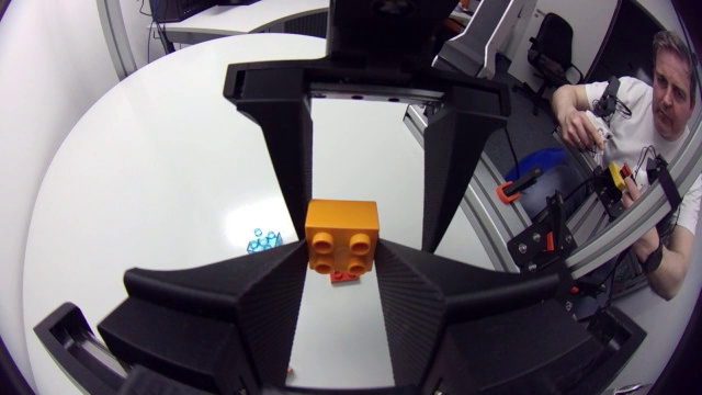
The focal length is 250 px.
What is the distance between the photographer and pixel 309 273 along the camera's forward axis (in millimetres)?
262

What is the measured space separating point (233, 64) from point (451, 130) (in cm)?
11.4

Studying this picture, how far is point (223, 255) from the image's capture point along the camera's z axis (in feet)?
0.862

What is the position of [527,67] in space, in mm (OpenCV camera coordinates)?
(2307, -1367, 2184)

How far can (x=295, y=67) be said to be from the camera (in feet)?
0.355

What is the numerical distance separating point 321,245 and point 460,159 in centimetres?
7.6

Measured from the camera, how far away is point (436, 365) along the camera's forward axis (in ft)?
0.125

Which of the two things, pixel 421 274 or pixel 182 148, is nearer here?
pixel 421 274

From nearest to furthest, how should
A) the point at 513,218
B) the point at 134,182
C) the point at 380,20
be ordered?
the point at 380,20
the point at 513,218
the point at 134,182

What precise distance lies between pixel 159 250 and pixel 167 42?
1161mm

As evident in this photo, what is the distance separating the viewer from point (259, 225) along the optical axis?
0.291m

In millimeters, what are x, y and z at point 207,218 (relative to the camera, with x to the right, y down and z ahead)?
(-170, 52, 288)

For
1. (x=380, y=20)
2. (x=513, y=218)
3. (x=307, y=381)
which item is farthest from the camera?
(x=513, y=218)

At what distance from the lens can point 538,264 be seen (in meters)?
0.228

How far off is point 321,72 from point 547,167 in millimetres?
1134

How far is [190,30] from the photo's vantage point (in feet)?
2.409

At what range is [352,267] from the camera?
0.111 meters

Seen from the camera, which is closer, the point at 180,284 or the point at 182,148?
the point at 180,284

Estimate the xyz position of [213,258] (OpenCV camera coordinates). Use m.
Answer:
(-0.150, 0.094, 0.259)

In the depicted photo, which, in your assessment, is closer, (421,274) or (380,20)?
(421,274)

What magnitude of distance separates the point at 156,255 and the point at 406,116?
0.444m

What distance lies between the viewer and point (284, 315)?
2.82 inches

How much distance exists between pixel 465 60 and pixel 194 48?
0.724 m
